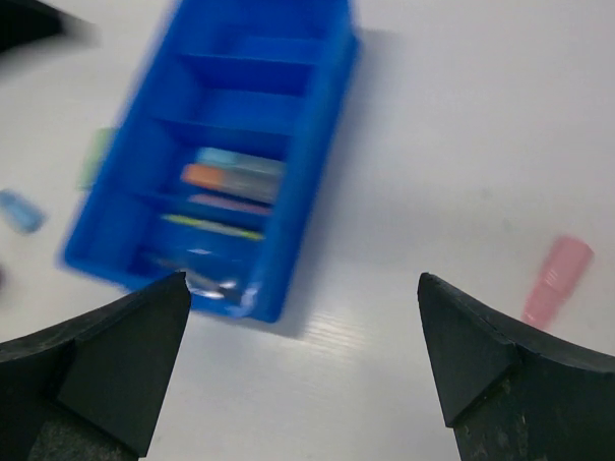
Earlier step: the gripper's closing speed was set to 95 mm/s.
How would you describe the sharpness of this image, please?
Quite blurry overall.

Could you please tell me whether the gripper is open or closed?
The gripper is open.

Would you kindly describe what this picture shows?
A blurry view past two dark gripper fingers shows a blue compartmented container holding several small items on a pale surface, with a pinkish-red object lying off to the right.

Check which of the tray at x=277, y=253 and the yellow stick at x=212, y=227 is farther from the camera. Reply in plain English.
That would be the yellow stick.

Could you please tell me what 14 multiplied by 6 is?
14 multiplied by 6 is 84.

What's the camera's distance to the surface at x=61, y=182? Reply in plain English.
50.1 centimeters from the camera.

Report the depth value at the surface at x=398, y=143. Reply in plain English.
The surface at x=398, y=143 sits about 40.3 centimeters away.

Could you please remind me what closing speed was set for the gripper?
95 mm/s

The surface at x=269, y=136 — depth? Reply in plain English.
Approximately 38.2 centimeters.

